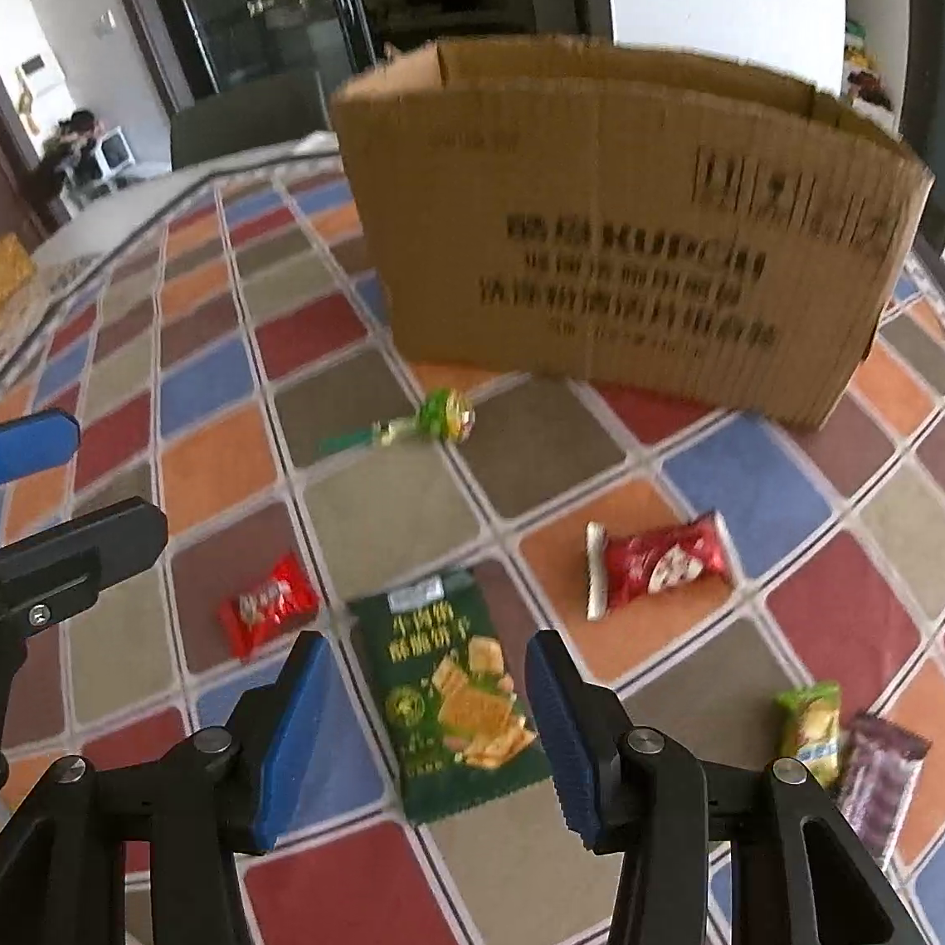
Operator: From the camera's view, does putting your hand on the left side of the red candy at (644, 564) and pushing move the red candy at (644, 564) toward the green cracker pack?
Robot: no
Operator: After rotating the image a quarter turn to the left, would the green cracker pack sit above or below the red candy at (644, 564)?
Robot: below
